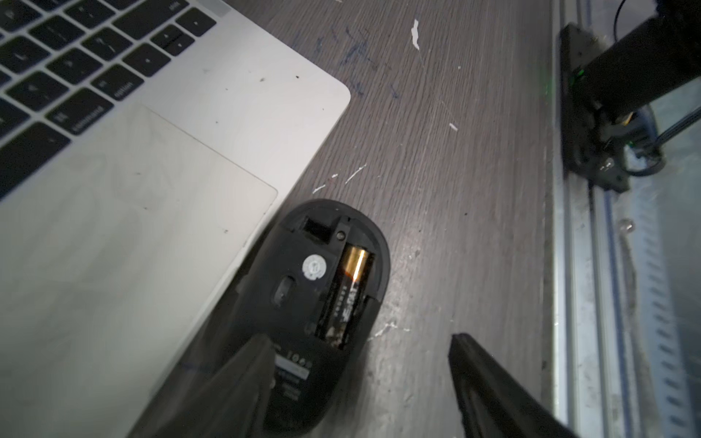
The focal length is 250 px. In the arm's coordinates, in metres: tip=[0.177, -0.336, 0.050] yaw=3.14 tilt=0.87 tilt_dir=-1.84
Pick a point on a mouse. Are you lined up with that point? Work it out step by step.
Mouse: pixel (322, 287)
Where the gripper would land, going straight down: (351, 346)
Gap right in the picture ≈ -0.013 m
Gap up in the picture ≈ 0.022 m
Picture right, in the arm's axes = (cos(yaw), sin(yaw)) = (cos(3.14), sin(3.14)) = (-1.000, 0.002)
Picture up, in the arm's axes = (-sin(yaw), cos(yaw)) = (-0.002, -1.000)
Move = gap right × picture right + gap up × picture up = -0.013 × (-1.000, 0.002) + 0.022 × (-0.002, -1.000) = (0.013, -0.022) m
Goal = tip + move = (0.177, -0.336) + (0.013, -0.022) = (0.190, -0.358) m
Distance to move = √(0.013² + (-0.022)²) = 0.026 m
Lined up (within 0.02 m)? 0.026 ≥ 0.02, so no
